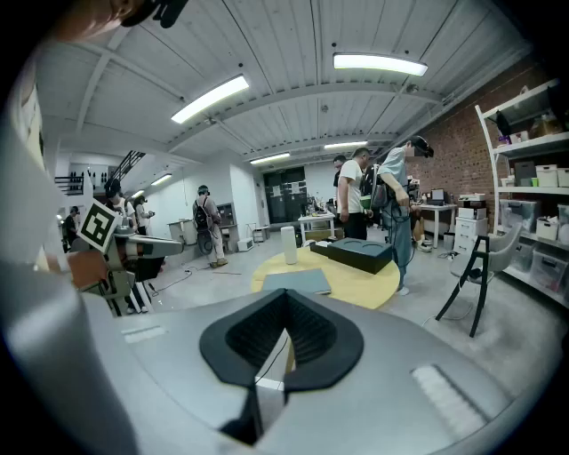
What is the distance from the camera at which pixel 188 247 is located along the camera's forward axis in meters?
3.297

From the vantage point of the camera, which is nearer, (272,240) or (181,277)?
(181,277)

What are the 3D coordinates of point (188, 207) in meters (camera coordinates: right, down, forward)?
(-3.270, -0.565, 3.878)

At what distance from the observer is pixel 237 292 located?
1578mm

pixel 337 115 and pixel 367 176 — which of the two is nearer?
pixel 367 176

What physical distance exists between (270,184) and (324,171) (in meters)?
2.231

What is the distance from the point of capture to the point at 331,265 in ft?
1.785

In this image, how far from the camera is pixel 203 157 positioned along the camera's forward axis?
348.2 centimetres

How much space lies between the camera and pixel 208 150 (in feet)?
10.694

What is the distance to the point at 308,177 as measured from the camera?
5147 mm

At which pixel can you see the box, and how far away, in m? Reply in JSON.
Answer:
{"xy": [361, 252], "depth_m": 0.454}

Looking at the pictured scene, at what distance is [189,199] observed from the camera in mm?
3837

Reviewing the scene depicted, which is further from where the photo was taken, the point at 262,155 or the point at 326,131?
the point at 262,155

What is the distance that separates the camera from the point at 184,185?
3834mm

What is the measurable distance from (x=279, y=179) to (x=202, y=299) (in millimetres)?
4757

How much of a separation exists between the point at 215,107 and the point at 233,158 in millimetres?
1955

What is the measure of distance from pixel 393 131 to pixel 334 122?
1.998 m

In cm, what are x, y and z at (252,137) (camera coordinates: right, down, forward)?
(-91.2, -228.5, 309.1)
